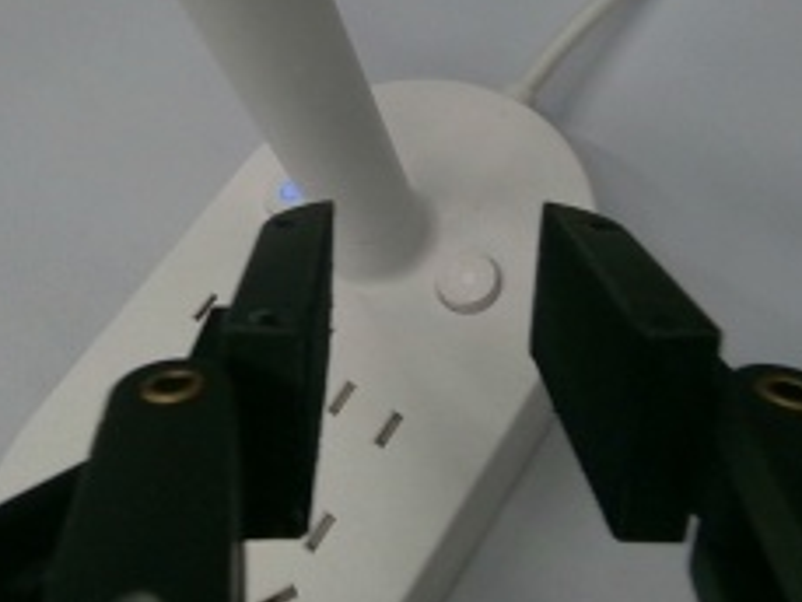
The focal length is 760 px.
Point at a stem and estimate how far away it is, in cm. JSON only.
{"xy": [320, 117], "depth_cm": 13.2}
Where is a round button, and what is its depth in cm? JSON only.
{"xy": [467, 281], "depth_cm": 16.9}
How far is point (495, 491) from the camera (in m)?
0.163
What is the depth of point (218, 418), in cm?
6.5
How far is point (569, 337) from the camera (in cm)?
9.3
